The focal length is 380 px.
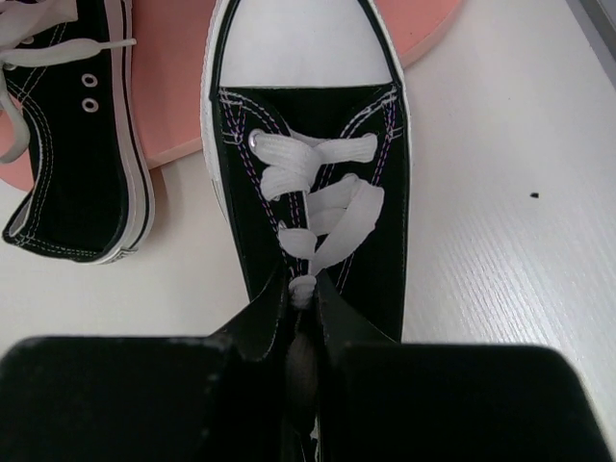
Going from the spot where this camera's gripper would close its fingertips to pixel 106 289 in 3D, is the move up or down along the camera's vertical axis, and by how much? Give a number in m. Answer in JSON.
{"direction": "down", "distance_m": 0.026}

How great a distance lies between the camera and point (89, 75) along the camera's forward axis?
22.7 cm

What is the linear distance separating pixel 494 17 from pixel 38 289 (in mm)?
387

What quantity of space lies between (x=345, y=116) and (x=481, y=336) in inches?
6.37

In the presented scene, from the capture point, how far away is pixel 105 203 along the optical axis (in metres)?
0.22

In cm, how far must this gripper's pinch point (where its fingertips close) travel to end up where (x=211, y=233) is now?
13.7

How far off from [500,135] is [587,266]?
8.9 cm

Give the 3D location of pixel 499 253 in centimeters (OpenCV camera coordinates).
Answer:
(11.2, 1.4, 22.1)

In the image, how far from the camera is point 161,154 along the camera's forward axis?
0.26m

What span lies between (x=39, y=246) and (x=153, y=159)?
0.10 metres

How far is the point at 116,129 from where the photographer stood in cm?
23.6

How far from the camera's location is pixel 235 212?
0.434 ft

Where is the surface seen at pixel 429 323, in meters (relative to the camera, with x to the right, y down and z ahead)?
(0.072, 0.056, 0.226)

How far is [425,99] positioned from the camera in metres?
0.24

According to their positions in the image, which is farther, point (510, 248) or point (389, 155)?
point (510, 248)

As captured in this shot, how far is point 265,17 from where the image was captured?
0.416ft

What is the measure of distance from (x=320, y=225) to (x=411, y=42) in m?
0.15

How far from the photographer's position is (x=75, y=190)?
0.667 ft

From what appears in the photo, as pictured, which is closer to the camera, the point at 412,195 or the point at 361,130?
the point at 361,130

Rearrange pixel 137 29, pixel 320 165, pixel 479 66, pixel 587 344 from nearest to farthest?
1. pixel 320 165
2. pixel 587 344
3. pixel 479 66
4. pixel 137 29

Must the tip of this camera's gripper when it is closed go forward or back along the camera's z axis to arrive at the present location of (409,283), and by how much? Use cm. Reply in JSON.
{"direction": "forward", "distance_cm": 8.2}

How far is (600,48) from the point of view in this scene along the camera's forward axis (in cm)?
22.3

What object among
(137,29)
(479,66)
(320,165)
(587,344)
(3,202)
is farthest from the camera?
(3,202)

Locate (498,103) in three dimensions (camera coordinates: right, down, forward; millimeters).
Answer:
(116, -78, 230)

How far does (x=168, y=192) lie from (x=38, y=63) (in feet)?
0.37

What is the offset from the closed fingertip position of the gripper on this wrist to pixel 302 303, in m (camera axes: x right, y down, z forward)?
(0.001, 0.005, -0.033)

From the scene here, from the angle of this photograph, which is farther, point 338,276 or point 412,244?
point 412,244
